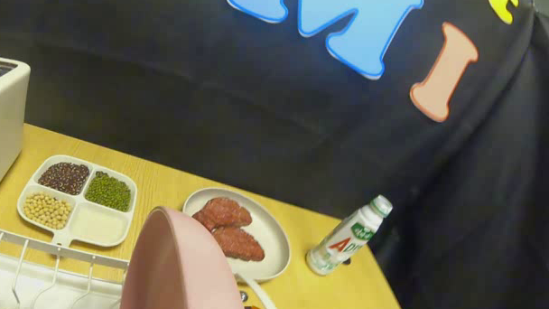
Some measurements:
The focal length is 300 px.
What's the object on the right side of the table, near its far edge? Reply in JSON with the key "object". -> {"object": "white bottle"}
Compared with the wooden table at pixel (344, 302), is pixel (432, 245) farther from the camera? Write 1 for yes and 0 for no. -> 1
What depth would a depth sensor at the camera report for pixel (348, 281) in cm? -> 55.5 cm
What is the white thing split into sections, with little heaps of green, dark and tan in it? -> It is a divided dish holding different beans or grains.
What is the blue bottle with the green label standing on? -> The bottle is white, and it's on the table.
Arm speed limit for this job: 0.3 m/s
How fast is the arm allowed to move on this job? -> 0.3 m/s
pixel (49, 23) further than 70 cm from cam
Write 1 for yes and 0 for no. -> 0
